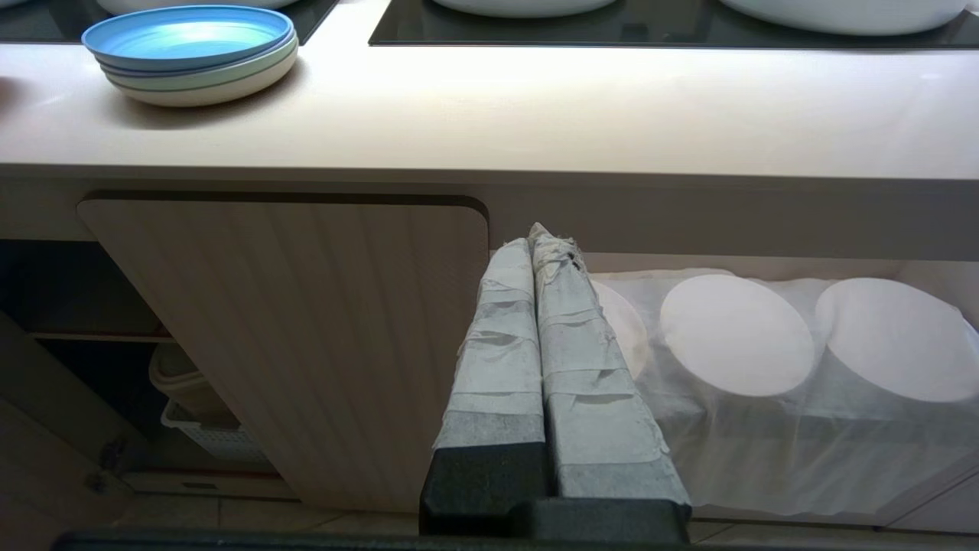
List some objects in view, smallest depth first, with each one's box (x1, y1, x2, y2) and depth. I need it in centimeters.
- white round plate: [114, 47, 298, 107], 48.8 cm
- blue bowl: [82, 5, 294, 72], 54.9 cm
- black cooktop: [369, 0, 979, 50], 61.2 cm
- white round plate: [816, 278, 979, 403], 74.3 cm
- white round plate: [660, 275, 815, 396], 76.9 cm
- white round plate: [591, 280, 653, 379], 79.2 cm
- beige plastic container: [149, 344, 238, 426], 86.7 cm
- white plastic basket: [161, 399, 268, 463], 98.2 cm

